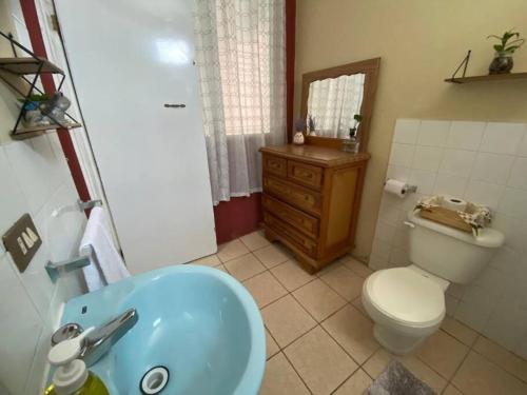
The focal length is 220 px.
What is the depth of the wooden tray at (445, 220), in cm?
123.2
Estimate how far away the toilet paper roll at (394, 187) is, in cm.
149.0
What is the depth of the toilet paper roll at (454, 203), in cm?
128.9
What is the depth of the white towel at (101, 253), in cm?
76.7
